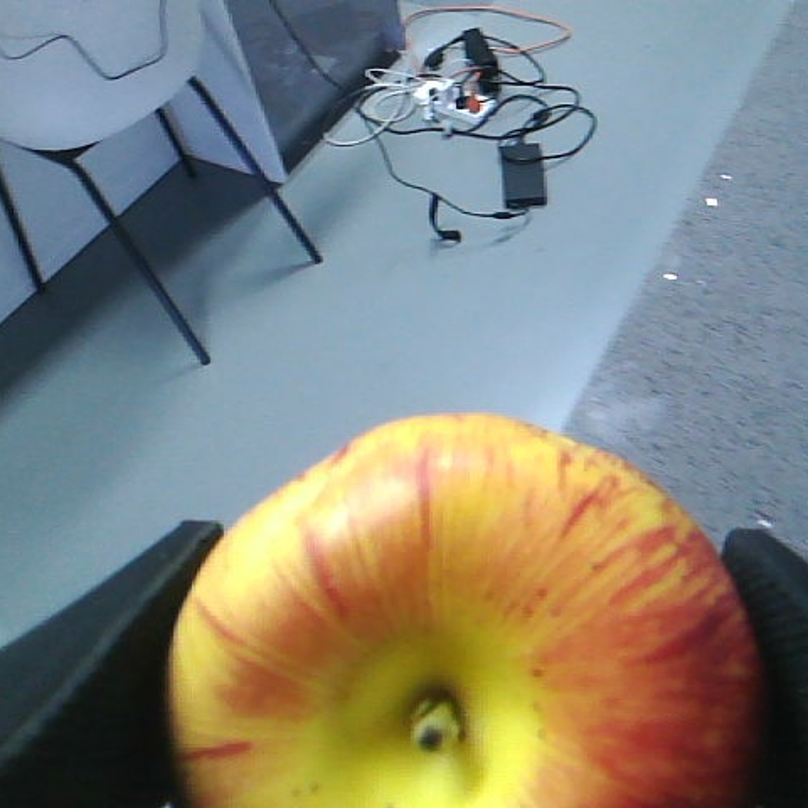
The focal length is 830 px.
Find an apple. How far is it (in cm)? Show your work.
Location: (470, 615)
Edges: (182, 611), (743, 611)
Size in pixels = 743 − 182 = 561 px
Actual size ≈ 6.3 cm
Distance = focal length × actual size ÷ size in pixels = 830 × 6.3 ÷ 561 = 9.3 cm
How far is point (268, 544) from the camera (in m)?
0.093
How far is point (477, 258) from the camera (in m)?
1.842
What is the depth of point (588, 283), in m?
1.764
